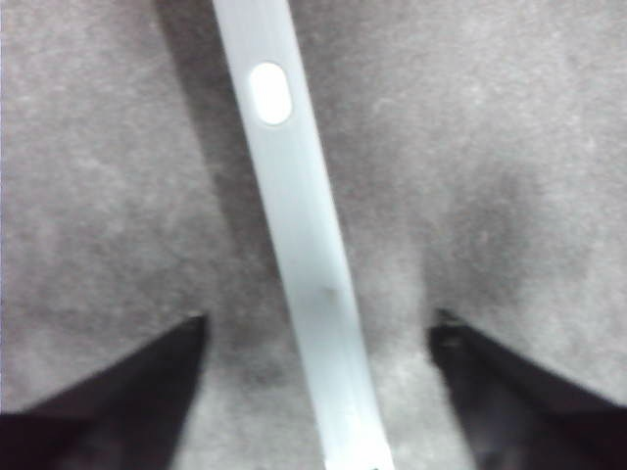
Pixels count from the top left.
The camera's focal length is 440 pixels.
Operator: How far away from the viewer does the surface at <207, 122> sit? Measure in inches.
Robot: 5.5 in
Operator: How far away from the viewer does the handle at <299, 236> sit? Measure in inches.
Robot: 4.8 in
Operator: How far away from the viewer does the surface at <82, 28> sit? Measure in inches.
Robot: 5.4 in
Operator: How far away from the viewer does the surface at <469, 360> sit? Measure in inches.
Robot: 4.2 in
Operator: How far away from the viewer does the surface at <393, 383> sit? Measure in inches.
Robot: 5.6 in
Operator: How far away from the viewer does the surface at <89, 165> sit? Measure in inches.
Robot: 5.4 in
